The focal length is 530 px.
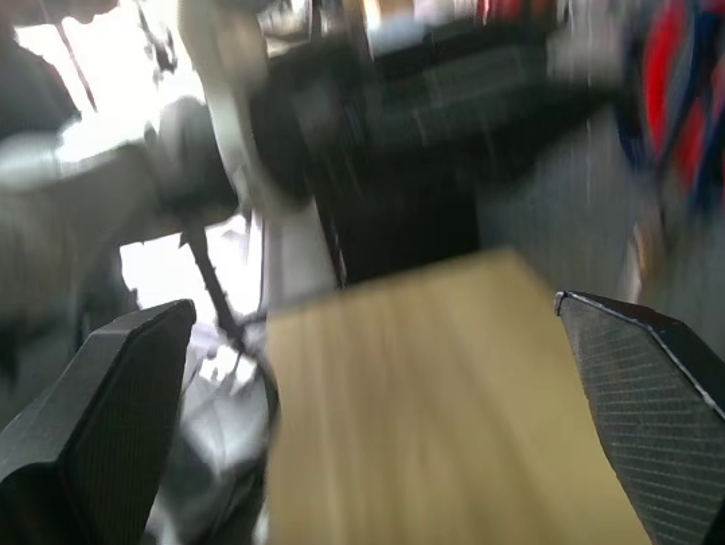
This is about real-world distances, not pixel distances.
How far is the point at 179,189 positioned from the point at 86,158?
0.114 ft

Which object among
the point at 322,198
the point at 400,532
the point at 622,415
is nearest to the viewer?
the point at 622,415

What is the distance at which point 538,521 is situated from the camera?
32.4 cm

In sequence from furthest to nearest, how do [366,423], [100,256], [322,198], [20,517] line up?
1. [366,423]
2. [100,256]
3. [322,198]
4. [20,517]

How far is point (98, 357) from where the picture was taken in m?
0.072

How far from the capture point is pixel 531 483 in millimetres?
348

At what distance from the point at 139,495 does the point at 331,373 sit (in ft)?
1.371

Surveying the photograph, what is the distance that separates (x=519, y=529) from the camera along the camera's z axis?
32.2 cm

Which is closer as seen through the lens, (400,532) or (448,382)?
(400,532)

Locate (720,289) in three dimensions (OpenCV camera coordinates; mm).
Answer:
(195, 10, 299)

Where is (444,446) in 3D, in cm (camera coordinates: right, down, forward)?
(5.9, 12.6, 38.7)

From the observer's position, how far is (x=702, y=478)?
0.222ft

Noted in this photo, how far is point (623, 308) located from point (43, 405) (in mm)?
87

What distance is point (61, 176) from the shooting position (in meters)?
0.185

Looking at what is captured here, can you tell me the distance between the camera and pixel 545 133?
145mm

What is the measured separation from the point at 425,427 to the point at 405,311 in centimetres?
16.3

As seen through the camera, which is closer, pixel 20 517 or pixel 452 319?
pixel 20 517

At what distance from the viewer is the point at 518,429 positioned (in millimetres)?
387

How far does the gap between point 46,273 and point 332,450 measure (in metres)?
0.269

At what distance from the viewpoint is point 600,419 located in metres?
0.093

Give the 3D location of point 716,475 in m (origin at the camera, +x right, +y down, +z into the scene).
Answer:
(0.042, 0.024, 0.065)

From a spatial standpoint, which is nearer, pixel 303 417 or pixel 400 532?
pixel 400 532

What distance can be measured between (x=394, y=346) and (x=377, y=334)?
0.029 metres
